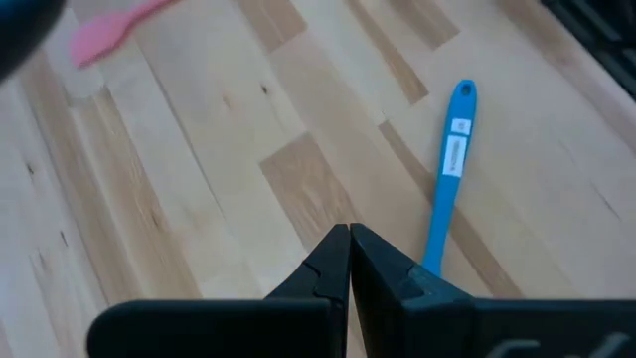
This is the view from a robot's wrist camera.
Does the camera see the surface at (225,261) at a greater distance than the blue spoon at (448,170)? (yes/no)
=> yes
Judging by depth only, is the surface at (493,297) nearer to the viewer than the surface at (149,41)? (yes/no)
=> yes
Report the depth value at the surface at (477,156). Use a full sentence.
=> From the lens, the surface at (477,156) is about 21.6 cm away.
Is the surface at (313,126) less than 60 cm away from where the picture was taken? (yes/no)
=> yes
